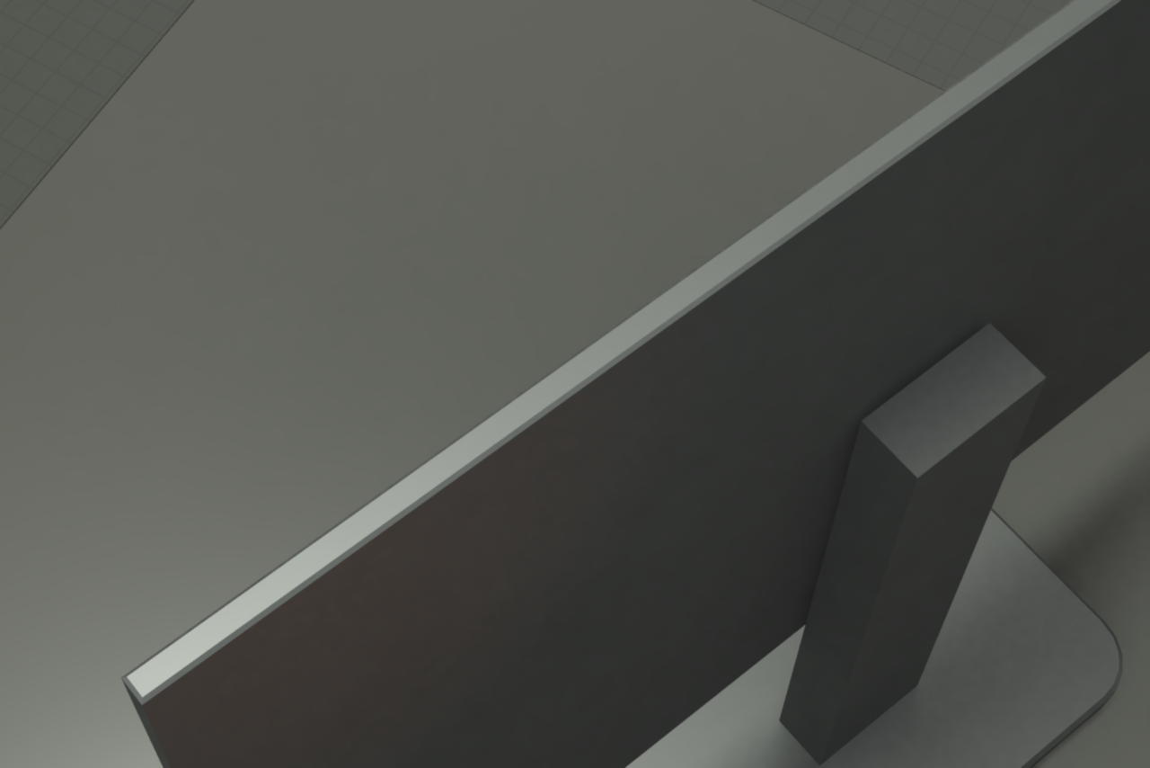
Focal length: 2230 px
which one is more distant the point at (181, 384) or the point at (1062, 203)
The point at (181, 384)
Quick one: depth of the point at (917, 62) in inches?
76.0 inches
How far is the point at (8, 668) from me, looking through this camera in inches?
36.9 inches
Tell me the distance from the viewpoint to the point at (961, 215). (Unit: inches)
24.0 inches
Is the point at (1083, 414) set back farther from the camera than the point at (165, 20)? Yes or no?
No
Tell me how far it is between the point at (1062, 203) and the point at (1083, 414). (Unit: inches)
13.9 inches
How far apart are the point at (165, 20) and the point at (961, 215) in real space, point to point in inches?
56.5 inches
